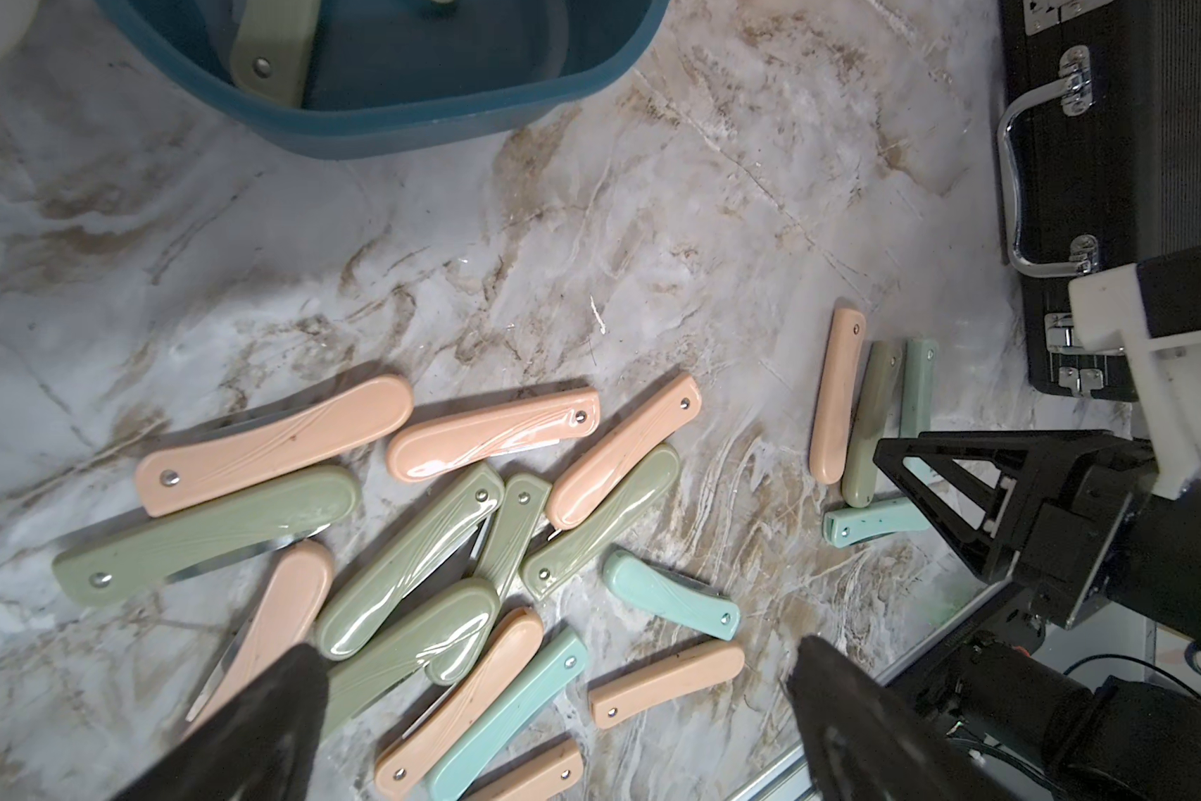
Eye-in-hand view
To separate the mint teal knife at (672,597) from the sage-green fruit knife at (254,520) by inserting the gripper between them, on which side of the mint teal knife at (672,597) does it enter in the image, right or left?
left

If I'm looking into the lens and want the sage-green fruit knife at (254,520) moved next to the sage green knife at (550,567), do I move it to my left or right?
left

